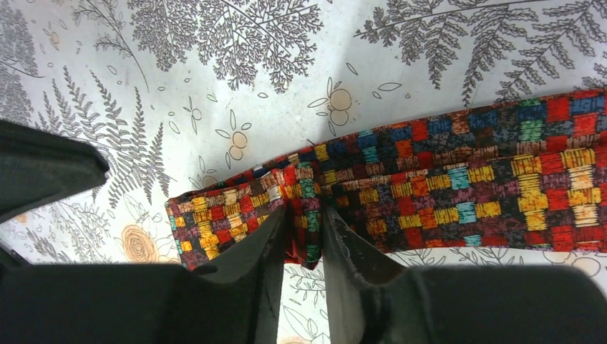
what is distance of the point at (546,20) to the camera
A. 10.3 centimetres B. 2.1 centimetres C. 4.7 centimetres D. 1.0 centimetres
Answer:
A. 10.3 centimetres
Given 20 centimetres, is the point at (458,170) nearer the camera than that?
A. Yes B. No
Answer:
A. Yes
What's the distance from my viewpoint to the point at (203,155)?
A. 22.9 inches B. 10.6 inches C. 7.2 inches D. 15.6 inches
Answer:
C. 7.2 inches
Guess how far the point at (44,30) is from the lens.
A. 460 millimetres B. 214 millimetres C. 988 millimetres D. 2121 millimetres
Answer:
B. 214 millimetres
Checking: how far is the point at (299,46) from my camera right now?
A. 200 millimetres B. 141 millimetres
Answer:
B. 141 millimetres
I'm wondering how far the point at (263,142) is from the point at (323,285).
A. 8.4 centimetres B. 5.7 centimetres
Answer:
A. 8.4 centimetres
